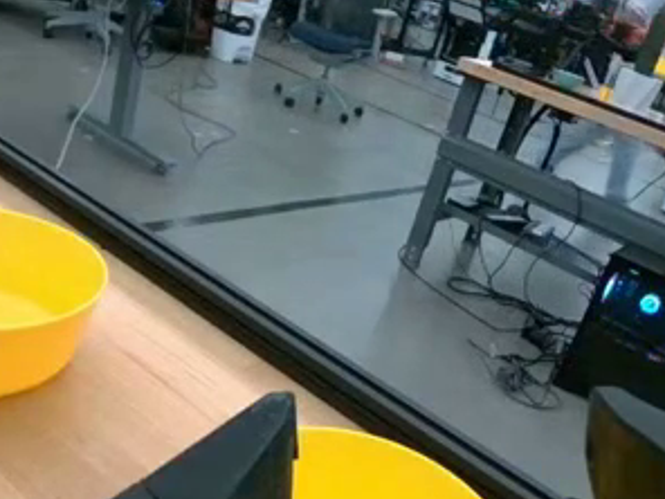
more distant of the spot at [535, 248] / the spot at [562, 443]: the spot at [535, 248]
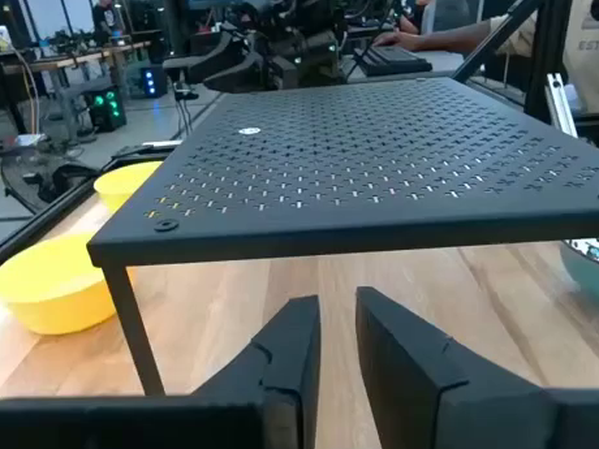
more distant of the spot at [141, 329] / the spot at [356, 149]: the spot at [356, 149]
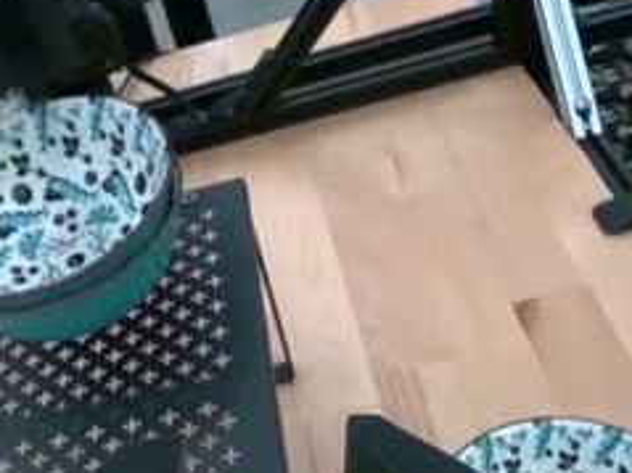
more distant of the spot at [175, 432] / the spot at [503, 1]: the spot at [503, 1]
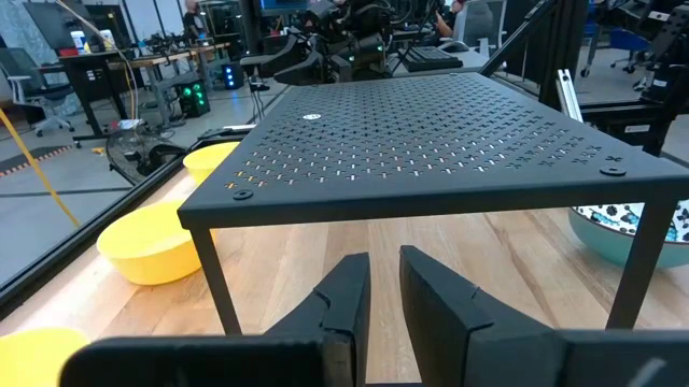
more distant of the spot at [401, 94] / the spot at [388, 204]: the spot at [401, 94]
